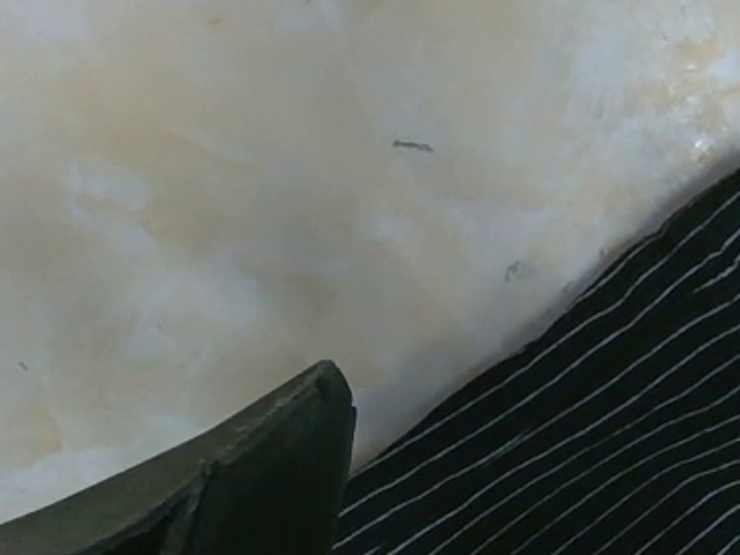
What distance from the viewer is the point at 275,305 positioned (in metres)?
0.172

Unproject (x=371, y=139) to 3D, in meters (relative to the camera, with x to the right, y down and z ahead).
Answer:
(0.001, -0.026, 0.169)

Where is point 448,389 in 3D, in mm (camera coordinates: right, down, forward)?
(16, 22, 172)

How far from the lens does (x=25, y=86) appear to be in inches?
6.74

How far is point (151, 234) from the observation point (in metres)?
0.172

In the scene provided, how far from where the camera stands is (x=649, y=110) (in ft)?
0.543

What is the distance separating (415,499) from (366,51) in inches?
3.34

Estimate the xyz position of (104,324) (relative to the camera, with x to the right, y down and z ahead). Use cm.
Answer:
(-4.6, 0.8, 17.4)

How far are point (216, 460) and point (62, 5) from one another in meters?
0.101

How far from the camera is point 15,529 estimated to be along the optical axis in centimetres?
9.2

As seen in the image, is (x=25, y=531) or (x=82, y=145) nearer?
(x=25, y=531)

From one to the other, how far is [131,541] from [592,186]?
113 mm

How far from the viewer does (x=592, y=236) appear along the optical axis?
0.168m

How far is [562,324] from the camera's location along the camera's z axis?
168mm

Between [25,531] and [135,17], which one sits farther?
[135,17]

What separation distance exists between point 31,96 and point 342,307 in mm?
65

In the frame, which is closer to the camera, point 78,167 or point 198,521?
point 198,521

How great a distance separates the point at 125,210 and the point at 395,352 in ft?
0.180

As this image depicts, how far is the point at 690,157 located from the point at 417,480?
0.083m

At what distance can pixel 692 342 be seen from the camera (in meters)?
0.163

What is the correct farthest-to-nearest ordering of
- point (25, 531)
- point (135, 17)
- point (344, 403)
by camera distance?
point (135, 17), point (344, 403), point (25, 531)

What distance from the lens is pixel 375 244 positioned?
17.0 centimetres

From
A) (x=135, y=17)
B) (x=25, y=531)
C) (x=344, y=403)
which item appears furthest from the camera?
(x=135, y=17)
